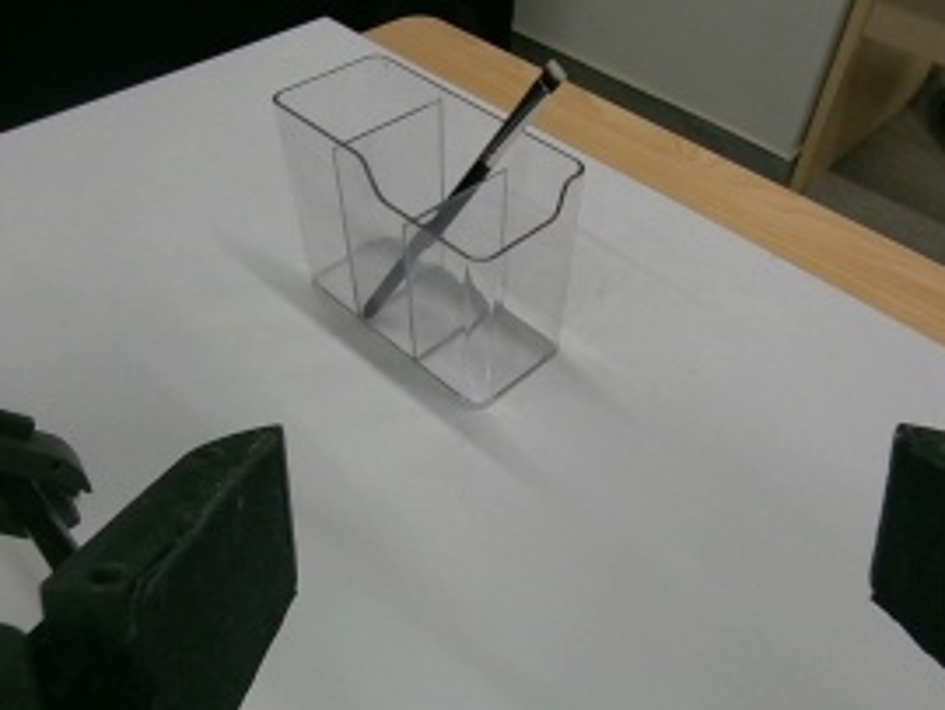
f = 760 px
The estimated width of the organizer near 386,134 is 5 inches.
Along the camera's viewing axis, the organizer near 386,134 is 13 inches out.
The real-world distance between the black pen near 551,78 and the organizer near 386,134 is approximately 3 inches.
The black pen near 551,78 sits 11 inches from the camera.
